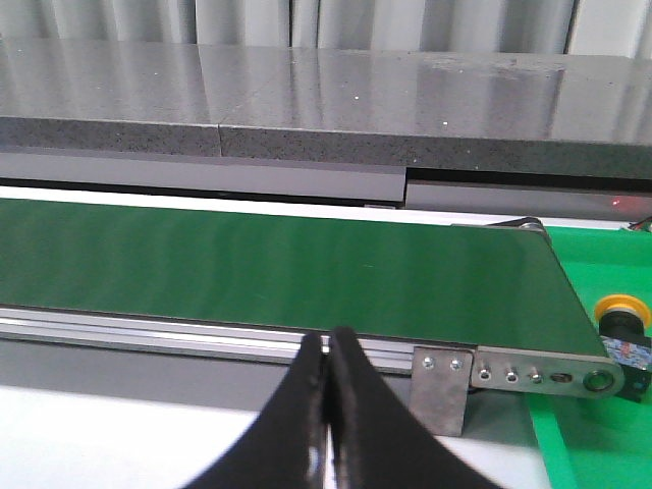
Distance of the metal bracket at pixel (440,385) from camera < 40 centimeters? Reply YES or NO. YES
How far does the camera sit from pixel (351,370) in cm? Just the number. 9.2
Farther one, pixel (34,178) or pixel (459,416)? pixel (34,178)
